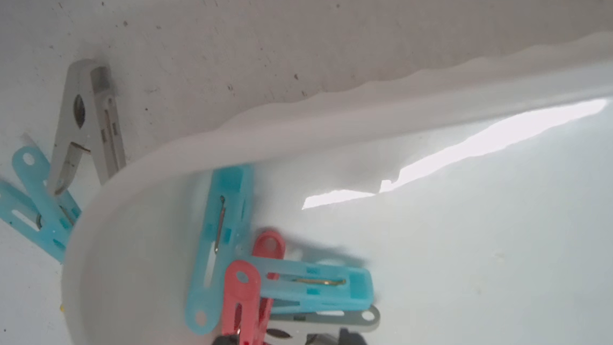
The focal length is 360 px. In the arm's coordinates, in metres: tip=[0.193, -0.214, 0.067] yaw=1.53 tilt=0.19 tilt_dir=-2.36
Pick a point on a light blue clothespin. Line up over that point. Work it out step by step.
Light blue clothespin: at (229, 201)
Going straight down, the gripper lands at: (278, 216)
Gap right in the image: about -0.017 m
Gap up in the image: about 0.013 m
Image right, in the arm's axes = (cos(yaw), sin(yaw)) = (cos(1.53), sin(1.53)) = (0.041, 0.999)
Image up, in the arm's axes = (-sin(yaw), cos(yaw)) = (-0.999, 0.041)
Move = gap right * image right + gap up * image up = -0.017 * (0.041, 0.999) + 0.013 * (-0.999, 0.041) = (-0.014, -0.016) m
Goal = tip + move = (0.193, -0.214) + (-0.014, -0.016) = (0.179, -0.230) m
Length of the move = sqrt((-0.014)^2 + (-0.016)^2) = 0.021 m
Lined up before the move (within 0.02 m)? 0.021 >= 0.02, so no
